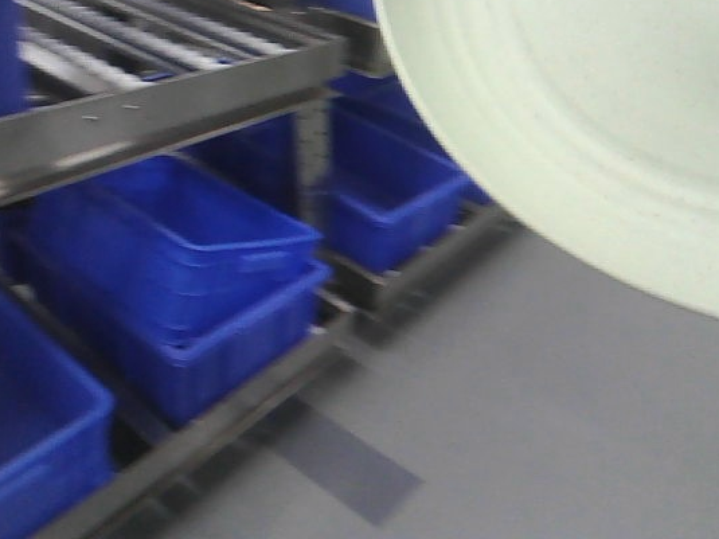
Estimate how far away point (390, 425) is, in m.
1.346
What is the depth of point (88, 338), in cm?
113.5
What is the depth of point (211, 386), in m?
1.115
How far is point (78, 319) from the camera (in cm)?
113.4
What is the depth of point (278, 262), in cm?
117.7
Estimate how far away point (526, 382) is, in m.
1.450
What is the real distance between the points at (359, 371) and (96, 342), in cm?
63.2
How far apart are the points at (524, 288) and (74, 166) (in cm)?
134.2
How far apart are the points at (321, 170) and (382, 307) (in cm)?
43.3
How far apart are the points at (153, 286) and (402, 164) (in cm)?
88.7
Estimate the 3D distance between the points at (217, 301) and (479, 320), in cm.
83.5
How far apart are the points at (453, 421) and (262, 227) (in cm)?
56.1
